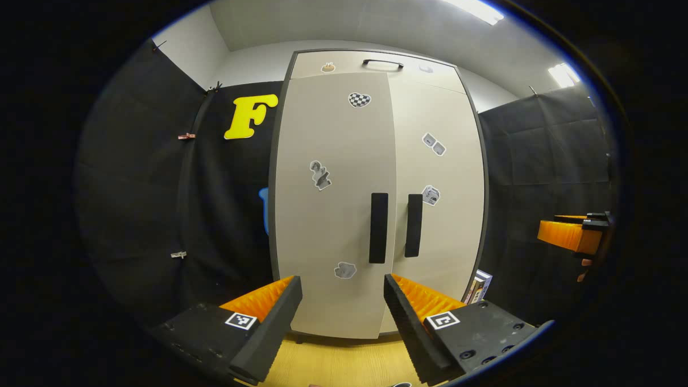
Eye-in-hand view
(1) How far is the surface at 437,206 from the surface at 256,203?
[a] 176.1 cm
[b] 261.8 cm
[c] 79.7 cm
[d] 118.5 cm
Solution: [c]
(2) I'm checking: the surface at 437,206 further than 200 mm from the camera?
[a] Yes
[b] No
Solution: [a]
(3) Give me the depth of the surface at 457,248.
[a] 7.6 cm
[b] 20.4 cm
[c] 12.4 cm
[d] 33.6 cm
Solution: [d]
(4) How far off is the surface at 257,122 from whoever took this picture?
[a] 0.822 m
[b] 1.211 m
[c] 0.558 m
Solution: [a]
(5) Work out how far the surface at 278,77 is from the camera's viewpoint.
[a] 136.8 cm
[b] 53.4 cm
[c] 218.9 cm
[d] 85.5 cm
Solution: [d]
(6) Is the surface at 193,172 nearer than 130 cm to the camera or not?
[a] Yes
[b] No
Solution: [a]
